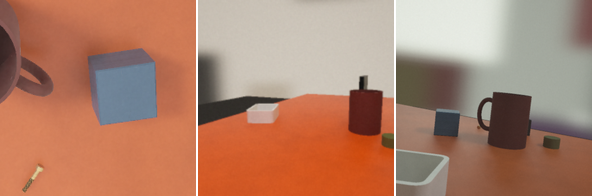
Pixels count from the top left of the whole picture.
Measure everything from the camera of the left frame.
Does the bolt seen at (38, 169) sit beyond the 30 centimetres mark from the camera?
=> Yes
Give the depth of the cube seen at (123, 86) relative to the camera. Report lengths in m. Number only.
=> 0.441
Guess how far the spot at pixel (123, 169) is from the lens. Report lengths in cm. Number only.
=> 52.8
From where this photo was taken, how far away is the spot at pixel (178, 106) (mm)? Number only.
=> 514
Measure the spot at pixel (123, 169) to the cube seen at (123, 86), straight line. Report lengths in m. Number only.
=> 0.123
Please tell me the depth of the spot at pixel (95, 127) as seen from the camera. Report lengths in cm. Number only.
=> 50.7
